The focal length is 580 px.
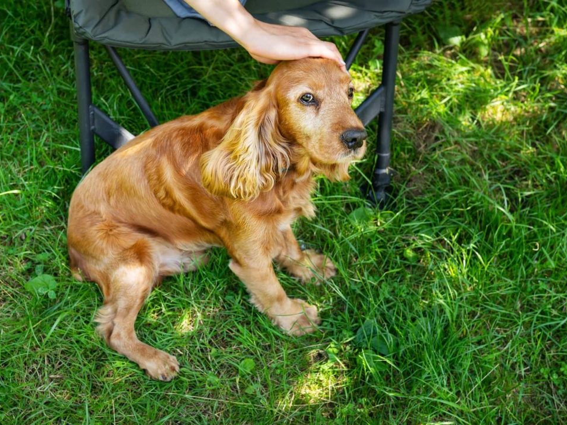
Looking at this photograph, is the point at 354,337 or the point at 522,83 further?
the point at 522,83

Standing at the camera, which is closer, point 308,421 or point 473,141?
point 308,421

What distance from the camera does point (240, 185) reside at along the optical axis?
247cm

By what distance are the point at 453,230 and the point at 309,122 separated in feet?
4.44

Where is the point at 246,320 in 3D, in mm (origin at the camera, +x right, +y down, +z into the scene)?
(-198, 571, 3098)

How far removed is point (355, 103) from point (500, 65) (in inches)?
44.6

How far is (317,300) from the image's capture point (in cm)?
319

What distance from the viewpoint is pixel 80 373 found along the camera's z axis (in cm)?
290

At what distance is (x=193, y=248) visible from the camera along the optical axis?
304 cm

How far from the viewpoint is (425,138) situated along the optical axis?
370cm

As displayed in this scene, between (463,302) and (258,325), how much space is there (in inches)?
42.7

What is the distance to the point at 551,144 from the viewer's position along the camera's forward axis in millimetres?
3661

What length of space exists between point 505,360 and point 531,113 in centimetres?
167

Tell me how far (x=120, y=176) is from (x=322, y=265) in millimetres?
1195

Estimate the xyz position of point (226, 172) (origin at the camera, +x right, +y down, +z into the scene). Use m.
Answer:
(-0.24, -0.17, 2.45)

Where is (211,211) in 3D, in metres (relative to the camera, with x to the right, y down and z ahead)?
(-0.34, -0.01, 2.74)

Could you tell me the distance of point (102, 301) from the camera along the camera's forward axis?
10.1ft

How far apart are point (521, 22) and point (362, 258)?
84.6 inches

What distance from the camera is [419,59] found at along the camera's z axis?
13.0 ft

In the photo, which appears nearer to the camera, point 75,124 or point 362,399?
point 362,399

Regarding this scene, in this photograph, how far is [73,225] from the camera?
9.40 ft
